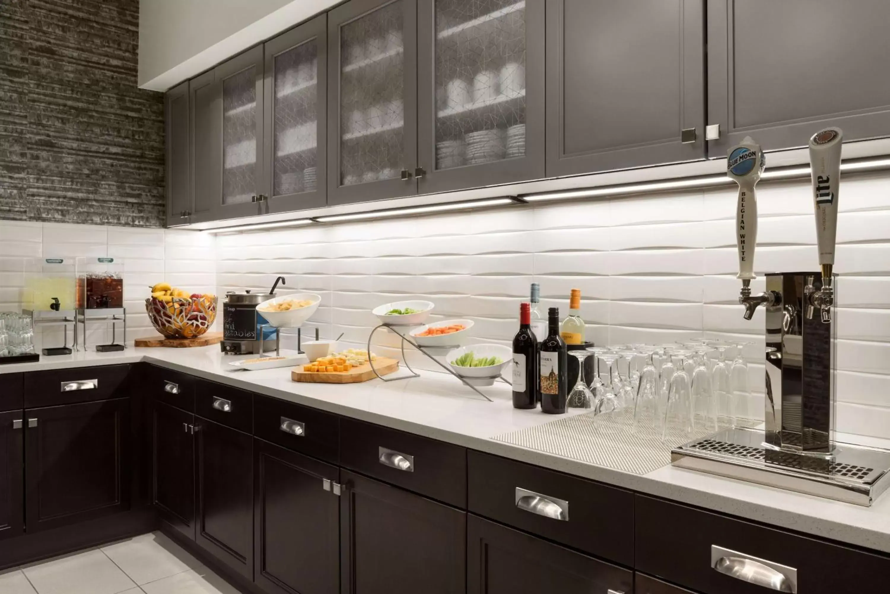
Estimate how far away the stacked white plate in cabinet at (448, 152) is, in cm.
211.7
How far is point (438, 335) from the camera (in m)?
2.211
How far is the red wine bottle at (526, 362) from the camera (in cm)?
186.9
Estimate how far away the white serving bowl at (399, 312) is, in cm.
240.2
